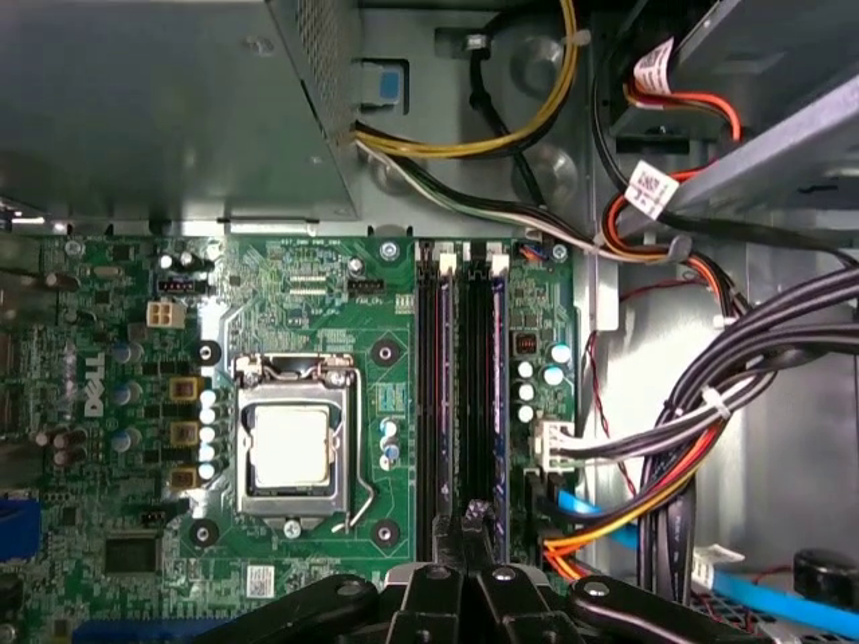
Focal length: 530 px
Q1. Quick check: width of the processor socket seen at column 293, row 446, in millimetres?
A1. 47 millimetres.

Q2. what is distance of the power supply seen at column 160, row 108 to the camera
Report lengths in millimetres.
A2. 124 millimetres.

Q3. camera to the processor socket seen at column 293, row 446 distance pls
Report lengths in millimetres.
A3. 216 millimetres.

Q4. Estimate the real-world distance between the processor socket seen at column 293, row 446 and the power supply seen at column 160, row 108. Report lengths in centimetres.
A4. 13.6 centimetres.

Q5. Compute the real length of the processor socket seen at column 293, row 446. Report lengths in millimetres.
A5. 67 millimetres.

